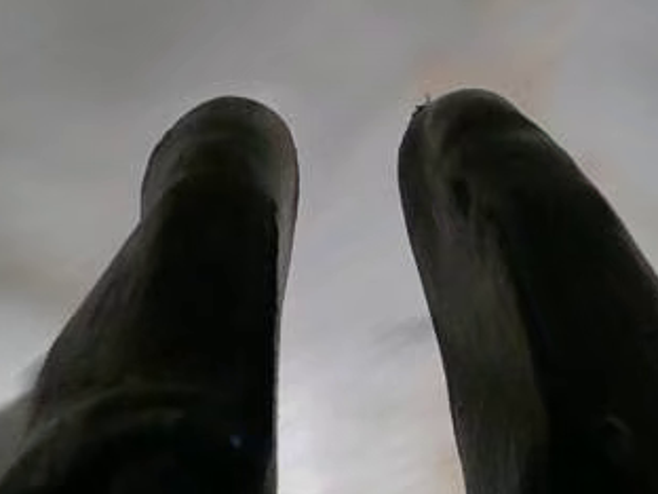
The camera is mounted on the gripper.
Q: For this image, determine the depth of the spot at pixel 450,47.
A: 64 centimetres
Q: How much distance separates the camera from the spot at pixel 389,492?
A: 67 centimetres
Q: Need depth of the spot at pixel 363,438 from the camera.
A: 66 centimetres
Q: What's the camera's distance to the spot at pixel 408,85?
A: 64 centimetres
